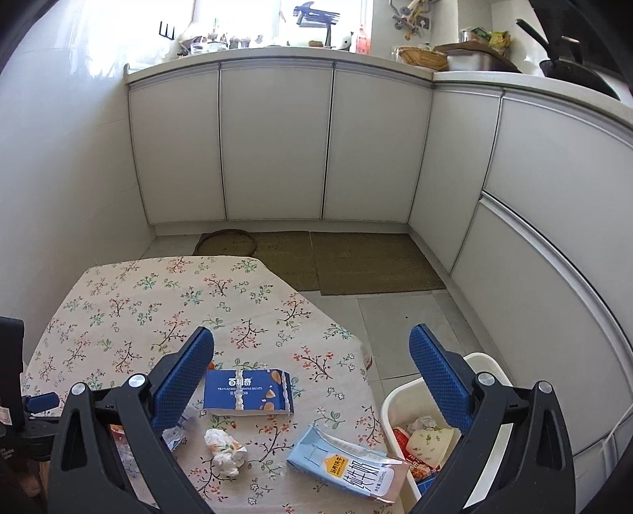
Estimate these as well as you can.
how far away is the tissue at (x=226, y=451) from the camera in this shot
17.9 cm.
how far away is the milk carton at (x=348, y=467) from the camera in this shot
17.4 cm.
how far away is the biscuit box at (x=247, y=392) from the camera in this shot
24.5 cm.
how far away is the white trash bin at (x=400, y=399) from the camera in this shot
27.8 cm.
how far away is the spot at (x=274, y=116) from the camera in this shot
74.5 cm.
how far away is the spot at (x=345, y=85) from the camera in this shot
69.2 cm.
